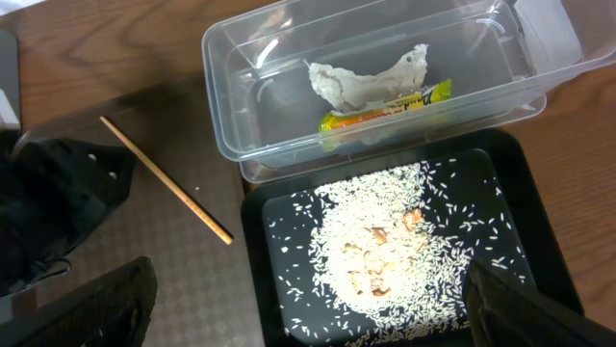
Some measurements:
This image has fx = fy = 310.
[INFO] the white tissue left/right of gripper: right
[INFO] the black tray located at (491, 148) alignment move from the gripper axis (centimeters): right: 18.8, down: 3.9
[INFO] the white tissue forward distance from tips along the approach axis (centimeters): 26.5
